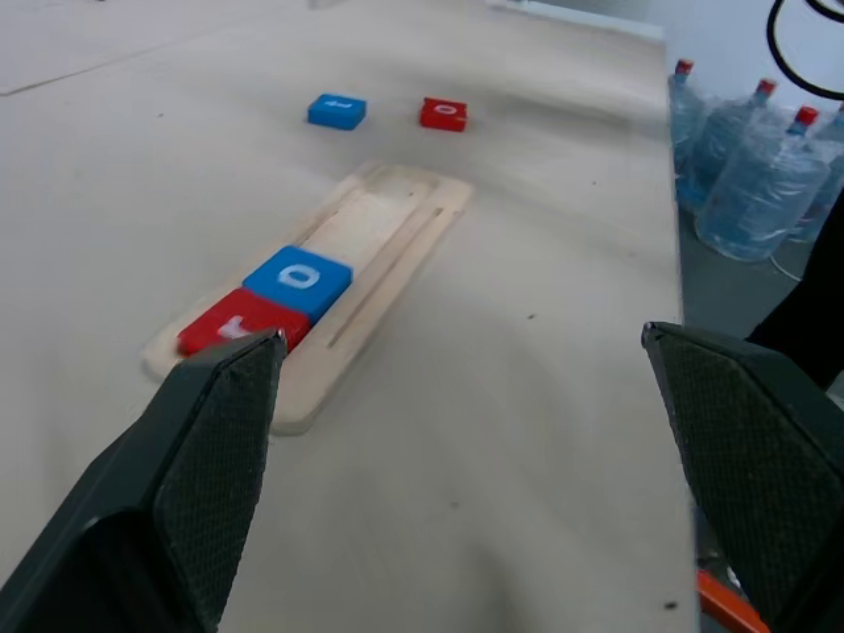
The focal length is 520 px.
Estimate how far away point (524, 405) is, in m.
0.170
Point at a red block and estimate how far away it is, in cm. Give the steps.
Location: (442, 116)
Edge pixels: (419, 111), (468, 118)
Size in pixels = √((468 - 419)² + (118 - 111)²) = 49 px
Physical size ≈ 3.1 cm
Distance = focal length · physical size / size in pixels = 520 · 3.1 / 49 = 32.9 cm
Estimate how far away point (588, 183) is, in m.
0.301
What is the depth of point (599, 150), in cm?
34.0
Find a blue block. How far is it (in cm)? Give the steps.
Location: (335, 111)
Edge pixels: (310, 106), (363, 117)
Size in pixels = √((363 - 310)² + (117 - 106)²) = 54 px
Physical size ≈ 3.2 cm
Distance = focal length · physical size / size in pixels = 520 · 3.2 / 54 = 30.8 cm
